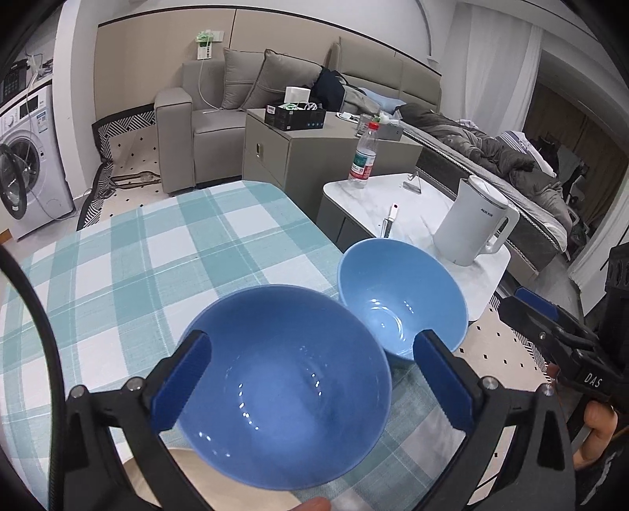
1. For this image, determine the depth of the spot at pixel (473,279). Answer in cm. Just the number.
57.1
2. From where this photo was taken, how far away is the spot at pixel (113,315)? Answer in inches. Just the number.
9.4
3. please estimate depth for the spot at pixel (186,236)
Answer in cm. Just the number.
36.4
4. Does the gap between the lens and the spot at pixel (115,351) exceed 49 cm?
No.
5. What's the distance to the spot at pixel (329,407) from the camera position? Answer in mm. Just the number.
202
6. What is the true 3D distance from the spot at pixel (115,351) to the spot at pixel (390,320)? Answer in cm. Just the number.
37.3
